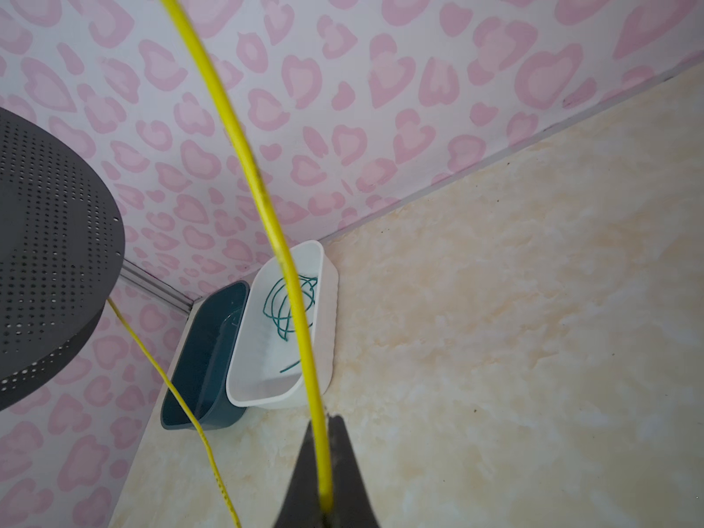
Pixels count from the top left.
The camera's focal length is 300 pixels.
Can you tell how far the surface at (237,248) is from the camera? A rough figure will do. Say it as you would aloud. sixty-six centimetres
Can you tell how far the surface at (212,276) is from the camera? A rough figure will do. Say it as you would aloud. seventy-four centimetres
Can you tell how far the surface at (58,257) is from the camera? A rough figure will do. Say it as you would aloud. seventeen centimetres
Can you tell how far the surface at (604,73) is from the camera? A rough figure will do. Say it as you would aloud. forty-one centimetres
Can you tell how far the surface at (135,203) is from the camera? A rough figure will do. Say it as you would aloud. fifty-seven centimetres
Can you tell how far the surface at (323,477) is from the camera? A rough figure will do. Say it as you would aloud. seven centimetres
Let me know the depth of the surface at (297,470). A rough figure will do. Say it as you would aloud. seven centimetres
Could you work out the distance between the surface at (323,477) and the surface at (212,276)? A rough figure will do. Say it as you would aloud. seventy-seven centimetres
